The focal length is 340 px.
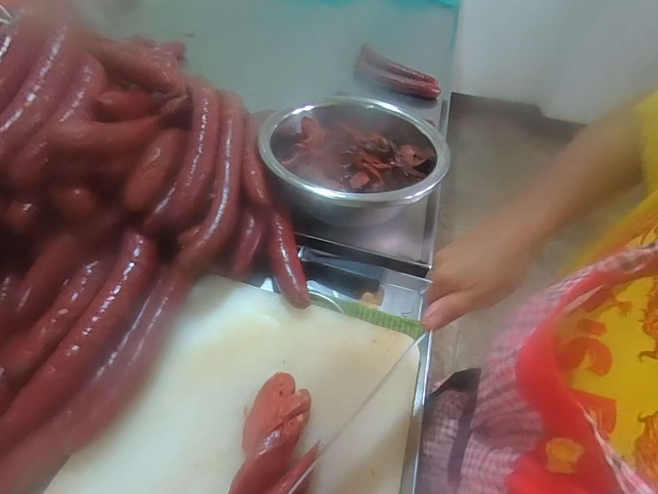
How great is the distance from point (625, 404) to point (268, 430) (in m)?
0.256

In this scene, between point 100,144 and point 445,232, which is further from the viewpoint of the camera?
point 445,232

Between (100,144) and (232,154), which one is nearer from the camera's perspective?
(100,144)

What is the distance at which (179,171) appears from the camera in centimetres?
44.2

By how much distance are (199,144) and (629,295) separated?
46.0cm

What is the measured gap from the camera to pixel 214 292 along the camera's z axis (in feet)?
1.455

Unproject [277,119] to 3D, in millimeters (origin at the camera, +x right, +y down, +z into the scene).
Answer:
(-91, -224, 604)

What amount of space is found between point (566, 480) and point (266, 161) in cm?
44.1

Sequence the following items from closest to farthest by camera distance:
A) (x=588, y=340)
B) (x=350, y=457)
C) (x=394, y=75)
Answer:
(x=588, y=340)
(x=350, y=457)
(x=394, y=75)

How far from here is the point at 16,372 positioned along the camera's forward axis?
12.98 inches

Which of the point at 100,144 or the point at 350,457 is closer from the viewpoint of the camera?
the point at 350,457

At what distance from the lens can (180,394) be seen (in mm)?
363

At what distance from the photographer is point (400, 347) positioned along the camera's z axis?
1.353 feet

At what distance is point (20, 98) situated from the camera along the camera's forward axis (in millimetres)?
394

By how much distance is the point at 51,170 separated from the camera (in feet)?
1.257

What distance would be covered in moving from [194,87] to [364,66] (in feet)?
1.964

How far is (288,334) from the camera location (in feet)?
1.354

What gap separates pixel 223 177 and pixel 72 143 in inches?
6.37

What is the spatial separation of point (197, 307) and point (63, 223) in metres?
0.185

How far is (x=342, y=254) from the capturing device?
515mm

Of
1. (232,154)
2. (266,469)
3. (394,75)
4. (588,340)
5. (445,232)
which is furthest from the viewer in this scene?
(445,232)

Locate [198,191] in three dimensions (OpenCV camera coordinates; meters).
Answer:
(-0.164, -0.070, 0.432)

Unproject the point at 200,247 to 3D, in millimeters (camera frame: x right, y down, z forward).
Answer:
(-148, 0, 397)
